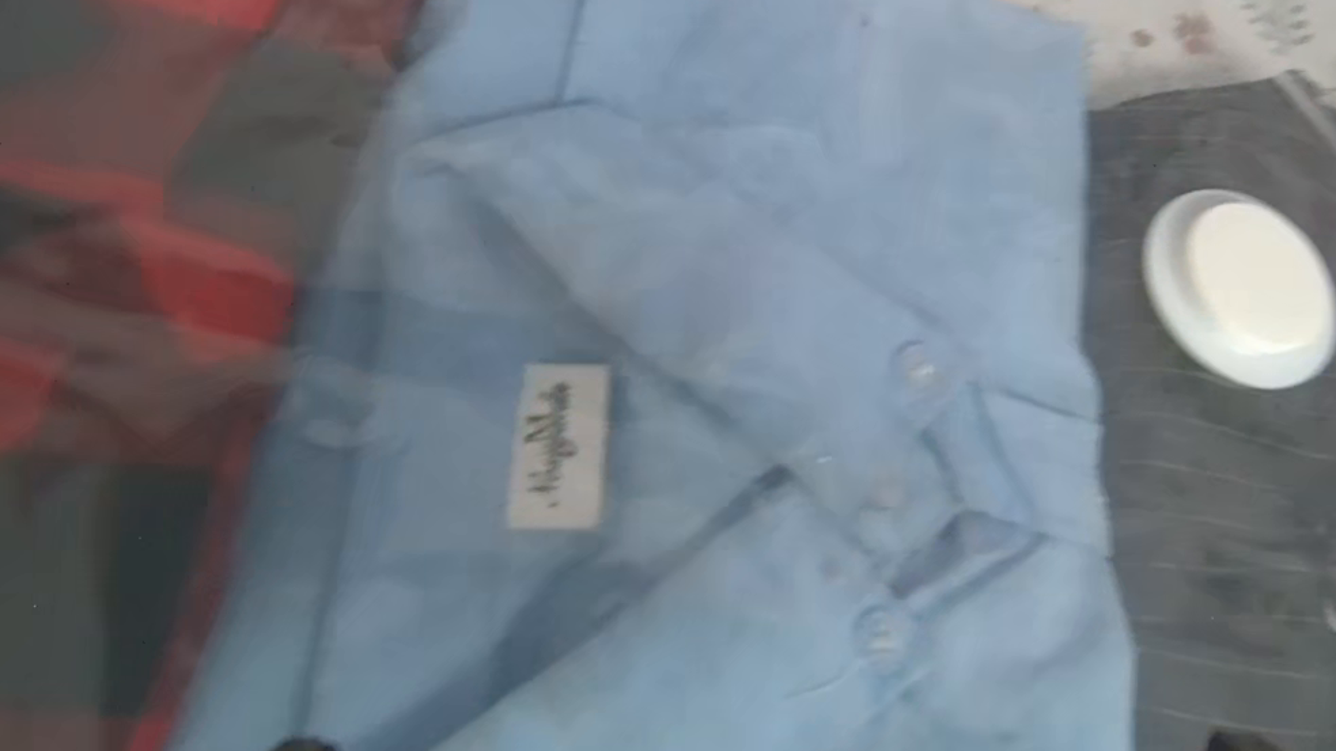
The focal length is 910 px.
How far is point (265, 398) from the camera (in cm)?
18.2
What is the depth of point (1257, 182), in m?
0.26
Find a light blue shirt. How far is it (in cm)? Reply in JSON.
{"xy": [737, 744], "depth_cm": 18.5}
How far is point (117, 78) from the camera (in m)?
0.19
